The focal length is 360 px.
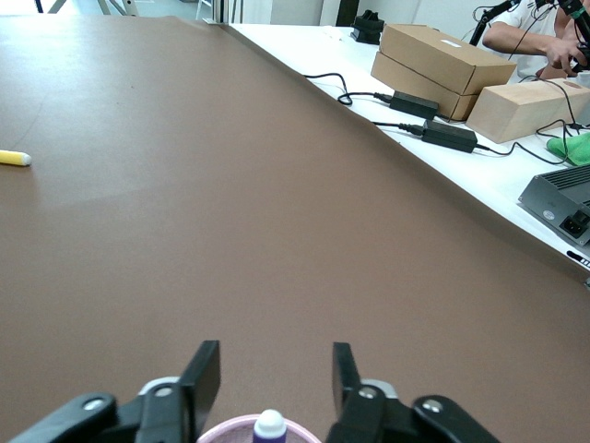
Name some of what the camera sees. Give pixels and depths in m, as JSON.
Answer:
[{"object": "purple pen", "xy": [270, 426], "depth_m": 0.162}]

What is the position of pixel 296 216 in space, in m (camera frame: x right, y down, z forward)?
(-0.002, -0.012, 0.471)

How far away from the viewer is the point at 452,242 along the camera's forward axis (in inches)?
19.04

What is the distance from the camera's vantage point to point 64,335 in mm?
303

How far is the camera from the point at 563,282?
0.457 meters

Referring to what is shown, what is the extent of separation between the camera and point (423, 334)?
0.364 m

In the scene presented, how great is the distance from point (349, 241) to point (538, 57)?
1.301 meters

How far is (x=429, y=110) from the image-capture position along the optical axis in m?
0.808

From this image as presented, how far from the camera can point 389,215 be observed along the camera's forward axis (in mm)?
506

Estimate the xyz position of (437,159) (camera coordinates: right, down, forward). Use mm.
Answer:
(264, -125, 674)

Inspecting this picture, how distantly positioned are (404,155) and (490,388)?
0.421 m

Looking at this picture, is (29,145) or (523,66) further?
(523,66)

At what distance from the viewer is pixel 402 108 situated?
0.822 m

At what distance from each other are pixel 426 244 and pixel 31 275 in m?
0.446

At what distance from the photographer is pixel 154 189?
1.520 feet

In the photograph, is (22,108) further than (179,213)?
Yes

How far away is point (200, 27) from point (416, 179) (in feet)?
2.689

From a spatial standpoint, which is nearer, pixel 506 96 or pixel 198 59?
pixel 506 96
